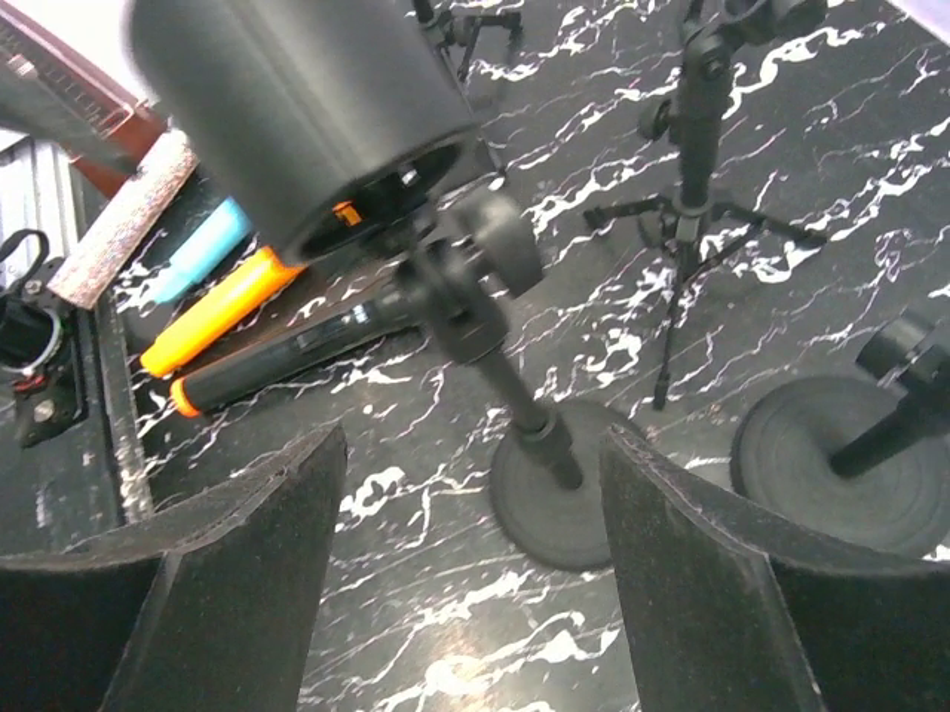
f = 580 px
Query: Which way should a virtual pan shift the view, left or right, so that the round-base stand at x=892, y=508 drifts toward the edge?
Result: left
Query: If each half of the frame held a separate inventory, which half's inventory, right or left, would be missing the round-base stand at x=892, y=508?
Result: left
